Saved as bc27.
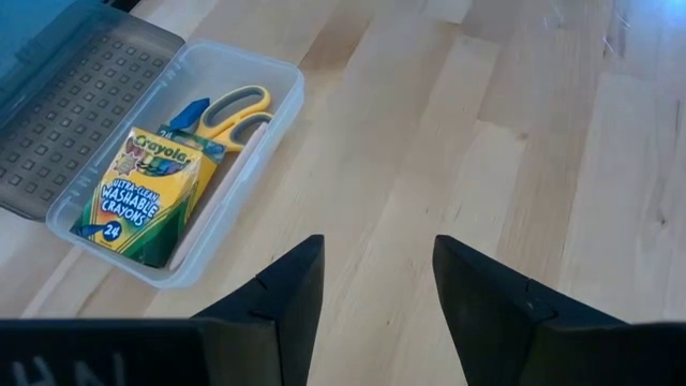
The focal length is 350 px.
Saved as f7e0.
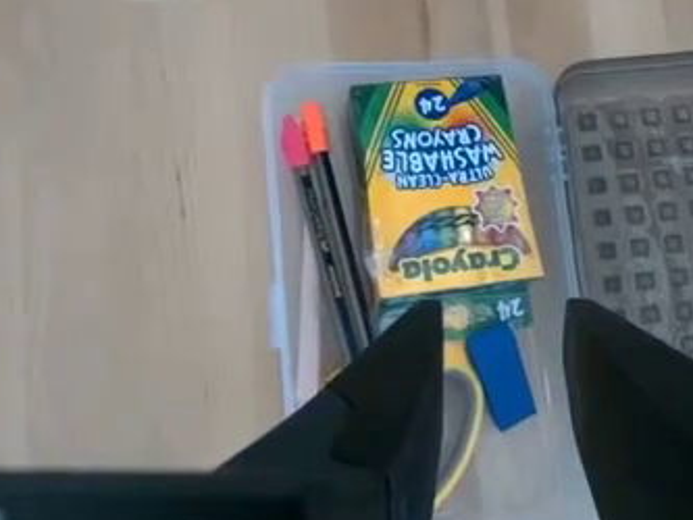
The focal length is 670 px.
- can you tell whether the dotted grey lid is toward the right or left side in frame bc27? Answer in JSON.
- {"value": "left"}
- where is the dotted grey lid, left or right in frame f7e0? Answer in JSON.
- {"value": "right"}
